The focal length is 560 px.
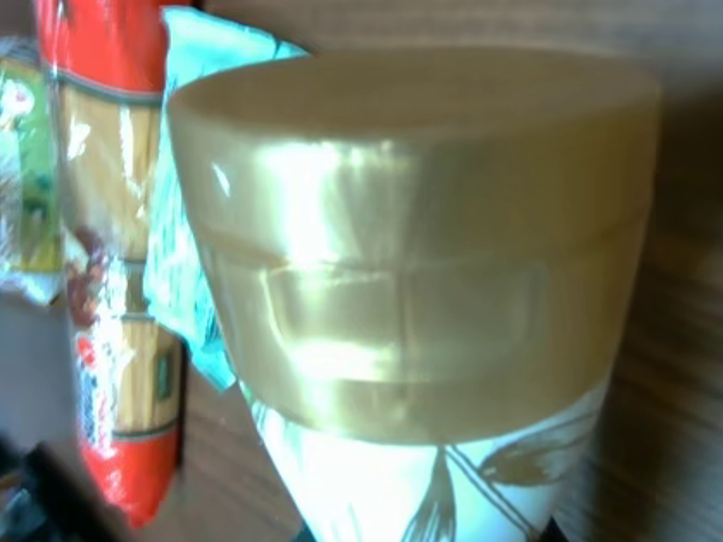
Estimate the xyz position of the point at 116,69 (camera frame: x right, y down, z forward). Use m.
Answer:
(-0.094, -0.078, 0.226)

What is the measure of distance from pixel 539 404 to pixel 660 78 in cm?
9.4

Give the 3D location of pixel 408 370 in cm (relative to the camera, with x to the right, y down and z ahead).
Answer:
(0.5, 1.1, 6.1)

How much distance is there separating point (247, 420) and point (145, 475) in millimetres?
90

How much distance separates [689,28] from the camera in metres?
0.113

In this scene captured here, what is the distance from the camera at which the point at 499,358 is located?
0.061 m

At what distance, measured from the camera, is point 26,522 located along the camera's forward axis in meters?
0.490

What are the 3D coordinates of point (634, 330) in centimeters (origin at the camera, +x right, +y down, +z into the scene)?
(7.1, 1.6, 13.8)

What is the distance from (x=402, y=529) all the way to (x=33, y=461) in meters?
0.584

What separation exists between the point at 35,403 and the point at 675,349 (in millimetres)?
554

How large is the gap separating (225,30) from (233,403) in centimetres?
17.6

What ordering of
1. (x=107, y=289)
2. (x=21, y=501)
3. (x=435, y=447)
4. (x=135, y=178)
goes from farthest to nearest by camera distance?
(x=21, y=501) > (x=107, y=289) > (x=135, y=178) > (x=435, y=447)

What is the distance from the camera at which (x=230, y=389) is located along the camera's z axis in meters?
0.289

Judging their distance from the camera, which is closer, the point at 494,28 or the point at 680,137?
the point at 680,137

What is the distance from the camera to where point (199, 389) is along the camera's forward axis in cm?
31.3

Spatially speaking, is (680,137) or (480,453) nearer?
(480,453)

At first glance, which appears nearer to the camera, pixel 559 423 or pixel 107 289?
pixel 559 423

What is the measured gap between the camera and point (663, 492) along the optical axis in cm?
14.2

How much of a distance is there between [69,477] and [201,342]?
376 millimetres

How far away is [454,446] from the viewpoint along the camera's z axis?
2.51 inches

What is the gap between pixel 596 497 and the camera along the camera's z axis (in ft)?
0.516

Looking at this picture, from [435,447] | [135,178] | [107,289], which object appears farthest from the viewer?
[107,289]

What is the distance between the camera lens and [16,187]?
1.007 feet
